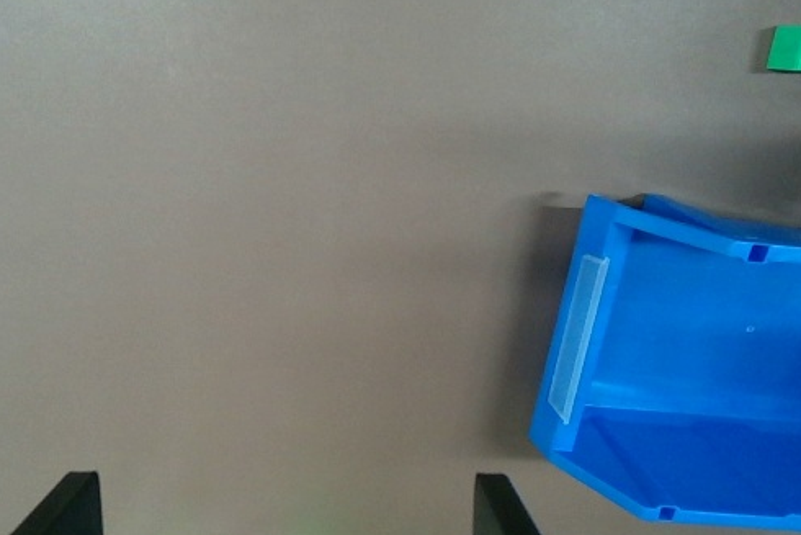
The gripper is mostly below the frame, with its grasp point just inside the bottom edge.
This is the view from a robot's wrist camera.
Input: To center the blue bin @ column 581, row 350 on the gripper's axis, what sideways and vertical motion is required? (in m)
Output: right by 0.227 metres, down by 0.036 metres
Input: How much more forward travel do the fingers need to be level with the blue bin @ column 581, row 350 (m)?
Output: 0.378 metres
